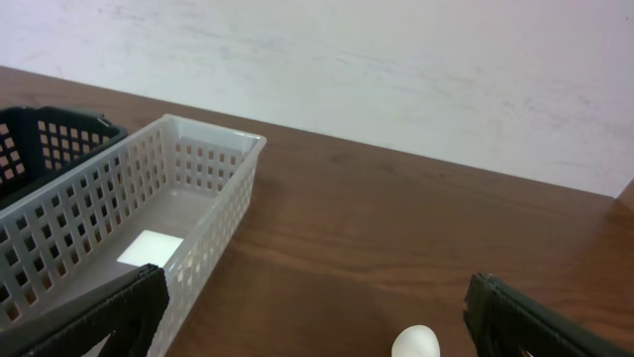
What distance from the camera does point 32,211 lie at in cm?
22.1

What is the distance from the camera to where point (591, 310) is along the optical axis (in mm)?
347

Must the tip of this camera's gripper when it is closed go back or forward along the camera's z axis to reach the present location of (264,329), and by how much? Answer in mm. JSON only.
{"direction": "forward", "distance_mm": 167}

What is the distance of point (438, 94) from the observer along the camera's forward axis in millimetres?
557

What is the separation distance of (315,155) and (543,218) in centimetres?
37.5

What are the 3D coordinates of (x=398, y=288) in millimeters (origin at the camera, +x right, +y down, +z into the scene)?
(86, 113, 326)

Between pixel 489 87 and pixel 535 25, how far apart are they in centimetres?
10.6

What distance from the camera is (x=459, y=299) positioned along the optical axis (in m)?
0.327

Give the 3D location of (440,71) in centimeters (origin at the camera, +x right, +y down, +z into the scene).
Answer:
(21.2, -17.6, 53.6)

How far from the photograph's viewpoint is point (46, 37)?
57.7 cm

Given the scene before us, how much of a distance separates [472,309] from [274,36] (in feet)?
1.733

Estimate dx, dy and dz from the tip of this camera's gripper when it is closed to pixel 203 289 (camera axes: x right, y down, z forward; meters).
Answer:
(-0.098, 0.065, 0.190)

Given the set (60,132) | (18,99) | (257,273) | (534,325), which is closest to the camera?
(534,325)

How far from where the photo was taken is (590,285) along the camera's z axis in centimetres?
38.5

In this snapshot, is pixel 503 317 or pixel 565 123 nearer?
pixel 503 317

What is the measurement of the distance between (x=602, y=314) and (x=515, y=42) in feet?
1.292

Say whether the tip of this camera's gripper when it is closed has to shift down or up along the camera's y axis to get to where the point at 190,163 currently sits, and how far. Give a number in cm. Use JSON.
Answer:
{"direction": "up", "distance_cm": 5.1}

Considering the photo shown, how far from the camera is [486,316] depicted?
8.5 centimetres

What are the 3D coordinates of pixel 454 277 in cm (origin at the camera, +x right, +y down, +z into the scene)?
(15.5, 11.1, 35.4)

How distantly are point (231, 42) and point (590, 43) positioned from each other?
1.875 ft

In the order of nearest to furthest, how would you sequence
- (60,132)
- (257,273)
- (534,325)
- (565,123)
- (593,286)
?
(534,325) → (257,273) → (60,132) → (593,286) → (565,123)

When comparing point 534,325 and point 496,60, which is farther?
point 496,60

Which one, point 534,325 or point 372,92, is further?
point 372,92

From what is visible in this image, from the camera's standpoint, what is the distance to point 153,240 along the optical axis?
1.028 ft

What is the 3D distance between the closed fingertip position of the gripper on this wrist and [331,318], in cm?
20.8

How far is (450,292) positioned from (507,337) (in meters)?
0.285

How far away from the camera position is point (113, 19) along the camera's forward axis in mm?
546
